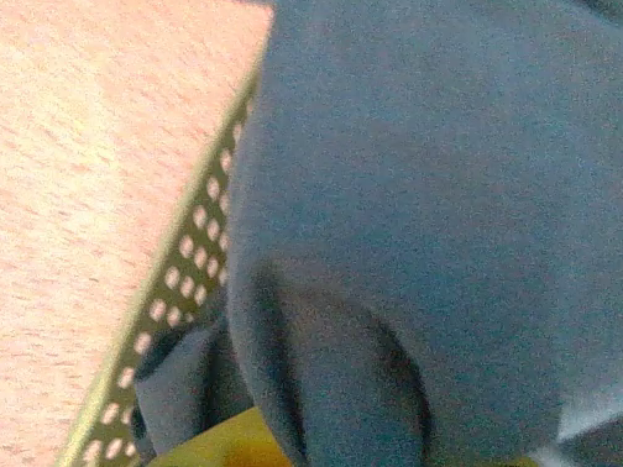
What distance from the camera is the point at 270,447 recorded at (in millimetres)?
72

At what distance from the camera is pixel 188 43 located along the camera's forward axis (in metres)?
0.346

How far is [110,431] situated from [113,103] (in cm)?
22.5

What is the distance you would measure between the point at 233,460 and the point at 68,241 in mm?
274

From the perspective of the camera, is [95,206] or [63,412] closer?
[63,412]

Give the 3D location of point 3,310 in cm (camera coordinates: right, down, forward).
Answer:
(-18.4, 4.6, 29.4)

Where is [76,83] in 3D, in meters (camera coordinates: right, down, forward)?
(-0.165, -0.105, 0.345)

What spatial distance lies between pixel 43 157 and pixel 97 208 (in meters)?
0.058

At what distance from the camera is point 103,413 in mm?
189

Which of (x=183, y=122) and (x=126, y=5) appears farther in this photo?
(x=126, y=5)

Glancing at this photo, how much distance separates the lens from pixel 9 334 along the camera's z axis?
0.289 meters

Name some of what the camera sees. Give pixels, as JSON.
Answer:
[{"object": "basket wall", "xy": [184, 292]}, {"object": "grey t-shirt", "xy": [467, 180]}]

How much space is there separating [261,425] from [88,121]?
313mm

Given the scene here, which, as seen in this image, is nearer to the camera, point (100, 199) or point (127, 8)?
point (100, 199)

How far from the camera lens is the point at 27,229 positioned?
31.1 centimetres

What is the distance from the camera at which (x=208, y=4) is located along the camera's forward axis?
0.356 m

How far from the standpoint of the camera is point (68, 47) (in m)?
0.357

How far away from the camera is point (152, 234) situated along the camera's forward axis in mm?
299
